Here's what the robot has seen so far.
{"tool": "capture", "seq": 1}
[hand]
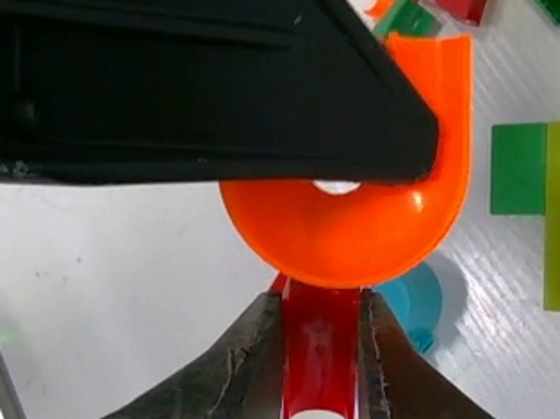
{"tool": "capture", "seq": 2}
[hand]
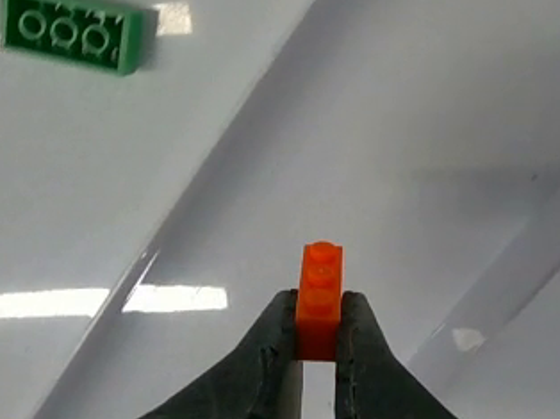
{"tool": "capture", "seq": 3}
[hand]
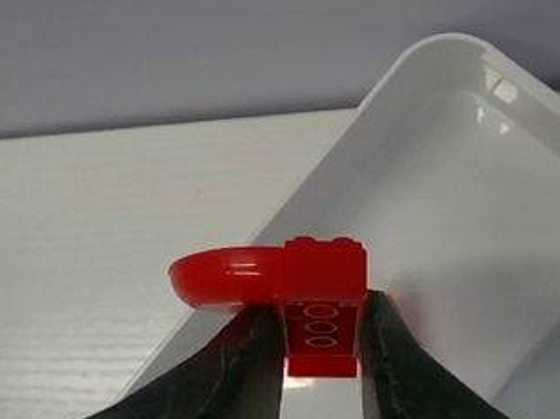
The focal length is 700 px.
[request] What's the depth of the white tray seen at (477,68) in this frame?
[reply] 20.6 cm
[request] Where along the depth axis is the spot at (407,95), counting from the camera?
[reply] 21.8 cm
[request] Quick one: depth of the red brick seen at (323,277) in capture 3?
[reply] 12.1 cm
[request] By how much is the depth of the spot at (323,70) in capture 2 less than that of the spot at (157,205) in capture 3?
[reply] 8.3 cm
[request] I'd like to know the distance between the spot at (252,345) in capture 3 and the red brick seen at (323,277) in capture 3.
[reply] 1.7 cm
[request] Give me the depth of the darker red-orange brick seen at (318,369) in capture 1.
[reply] 14.6 cm
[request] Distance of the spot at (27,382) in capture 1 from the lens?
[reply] 42.2 cm
